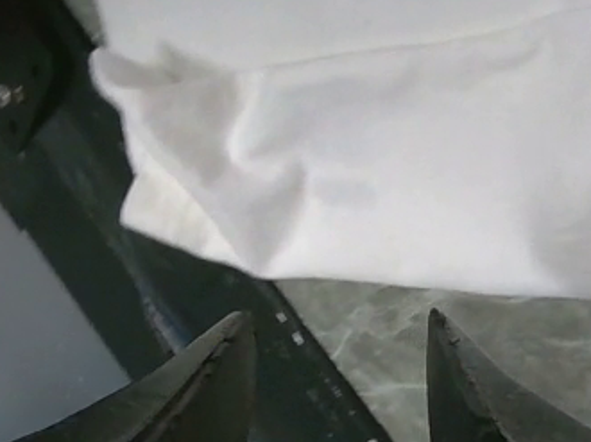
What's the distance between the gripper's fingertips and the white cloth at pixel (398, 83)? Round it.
My estimate: 10 cm.
